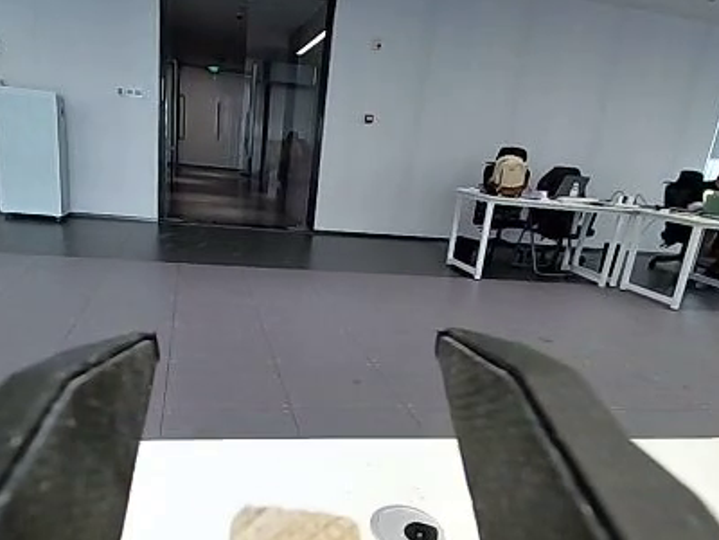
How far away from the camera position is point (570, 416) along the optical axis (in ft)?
0.21

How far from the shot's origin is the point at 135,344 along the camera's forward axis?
8.7cm

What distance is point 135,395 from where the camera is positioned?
0.278 feet

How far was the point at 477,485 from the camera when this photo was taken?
8.0 cm

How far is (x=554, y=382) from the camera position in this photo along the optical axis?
70 millimetres

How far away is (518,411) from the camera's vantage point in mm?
68

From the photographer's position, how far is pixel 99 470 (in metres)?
0.07

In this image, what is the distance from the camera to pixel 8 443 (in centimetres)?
5.8
